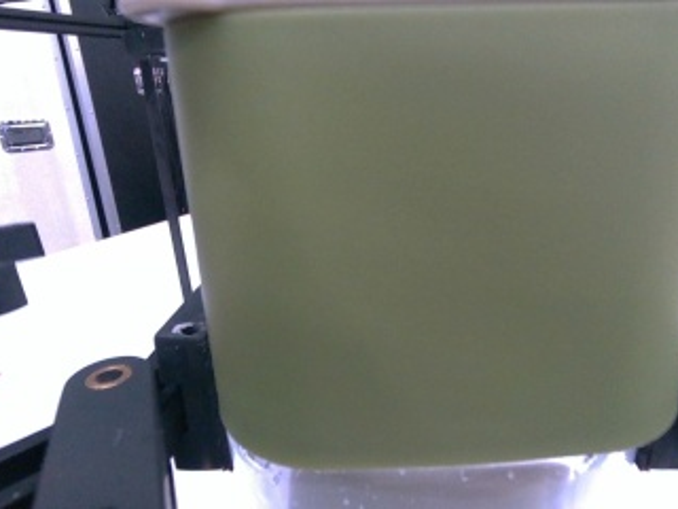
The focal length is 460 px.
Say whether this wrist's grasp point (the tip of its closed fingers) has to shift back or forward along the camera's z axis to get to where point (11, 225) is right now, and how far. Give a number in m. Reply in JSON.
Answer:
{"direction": "forward", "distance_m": 0.191}

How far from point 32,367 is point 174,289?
0.14m

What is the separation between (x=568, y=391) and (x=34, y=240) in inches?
13.24

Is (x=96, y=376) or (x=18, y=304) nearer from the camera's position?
(x=96, y=376)

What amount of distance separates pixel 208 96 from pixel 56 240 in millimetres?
2036

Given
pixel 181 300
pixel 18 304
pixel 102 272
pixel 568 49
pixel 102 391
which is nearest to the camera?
pixel 568 49

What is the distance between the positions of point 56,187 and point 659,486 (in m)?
2.01

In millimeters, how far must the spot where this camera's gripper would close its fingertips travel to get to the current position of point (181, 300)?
353

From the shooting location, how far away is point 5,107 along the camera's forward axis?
1630mm

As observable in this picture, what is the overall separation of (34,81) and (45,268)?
59.45 inches

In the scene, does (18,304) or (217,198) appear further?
(18,304)

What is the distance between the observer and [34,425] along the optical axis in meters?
0.27

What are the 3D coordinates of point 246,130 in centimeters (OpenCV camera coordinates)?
(-1.0, -1.4, 5.2)

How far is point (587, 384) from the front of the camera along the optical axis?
5.9cm

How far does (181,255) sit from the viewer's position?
1.249 feet

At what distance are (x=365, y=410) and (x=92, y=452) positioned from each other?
3.4 cm

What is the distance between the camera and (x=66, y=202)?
1.82 m

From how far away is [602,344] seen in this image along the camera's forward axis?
0.189 ft

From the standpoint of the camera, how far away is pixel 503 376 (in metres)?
0.06

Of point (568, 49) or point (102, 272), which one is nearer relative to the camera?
point (568, 49)

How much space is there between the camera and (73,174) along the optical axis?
1827mm

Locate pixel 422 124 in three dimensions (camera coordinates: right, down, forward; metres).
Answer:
(0.009, -0.014, 0.050)

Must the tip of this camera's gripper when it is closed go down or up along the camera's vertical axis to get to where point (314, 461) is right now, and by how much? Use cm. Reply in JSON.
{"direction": "down", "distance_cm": 2.2}

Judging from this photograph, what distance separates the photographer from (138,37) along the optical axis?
32.9 cm

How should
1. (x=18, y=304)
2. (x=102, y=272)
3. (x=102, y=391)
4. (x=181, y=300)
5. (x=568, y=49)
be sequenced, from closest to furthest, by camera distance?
1. (x=568, y=49)
2. (x=102, y=391)
3. (x=18, y=304)
4. (x=181, y=300)
5. (x=102, y=272)

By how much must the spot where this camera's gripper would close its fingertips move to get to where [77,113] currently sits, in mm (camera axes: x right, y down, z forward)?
(-996, -536, 1689)

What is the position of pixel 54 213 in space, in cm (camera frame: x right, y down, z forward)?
(-105.2, -15.3, 178.5)
